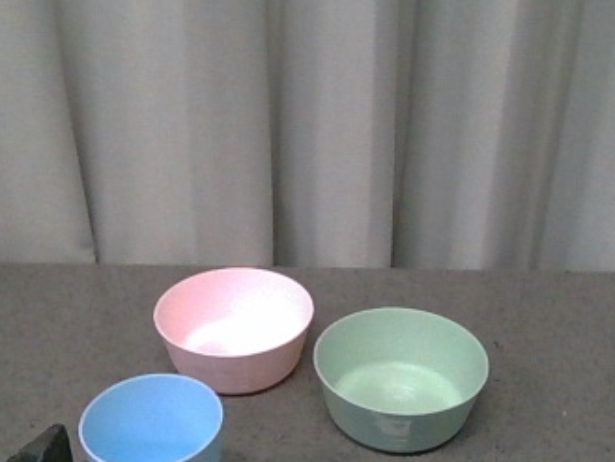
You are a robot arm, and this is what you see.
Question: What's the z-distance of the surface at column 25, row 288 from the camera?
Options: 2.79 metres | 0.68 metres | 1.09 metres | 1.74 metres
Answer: 0.68 metres

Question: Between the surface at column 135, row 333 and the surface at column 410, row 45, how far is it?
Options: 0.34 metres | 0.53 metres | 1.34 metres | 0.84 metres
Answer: 0.34 metres

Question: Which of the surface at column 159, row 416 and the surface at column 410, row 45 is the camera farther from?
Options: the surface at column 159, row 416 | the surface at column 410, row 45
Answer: the surface at column 410, row 45

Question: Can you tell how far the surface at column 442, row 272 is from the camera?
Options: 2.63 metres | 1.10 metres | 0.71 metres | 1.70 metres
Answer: 0.71 metres

